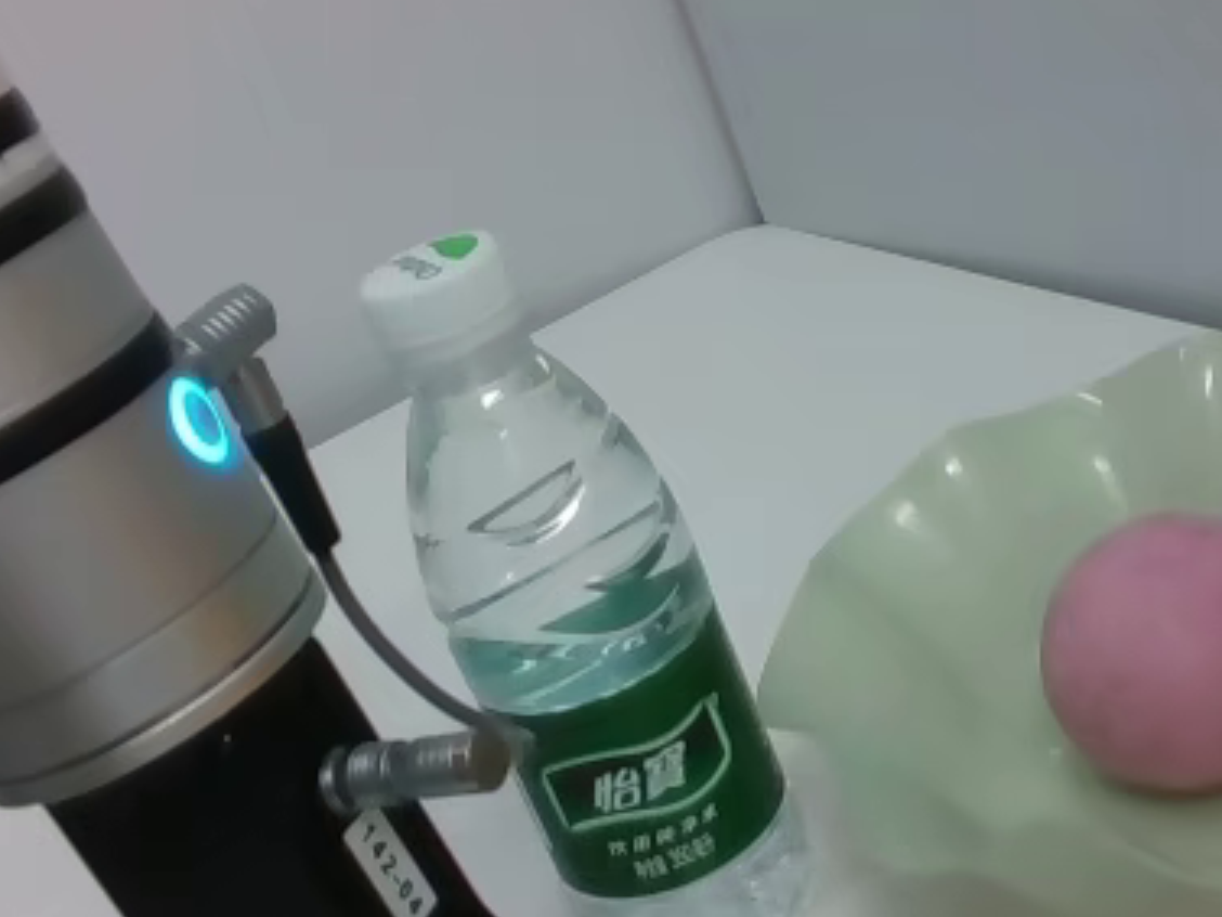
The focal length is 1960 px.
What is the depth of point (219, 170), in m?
0.82
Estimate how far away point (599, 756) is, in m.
0.42
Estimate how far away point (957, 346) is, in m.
0.73
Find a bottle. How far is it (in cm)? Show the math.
Pixel: (563, 580)
Edges: (455, 653), (695, 553)
Size in pixels = √((695 - 455)² + (653 - 553)²) = 260 px
Real size ≈ 5.6 cm
Depth = focal length · real size / size in pixels = 1960 · 5.6 / 260 = 42.2 cm
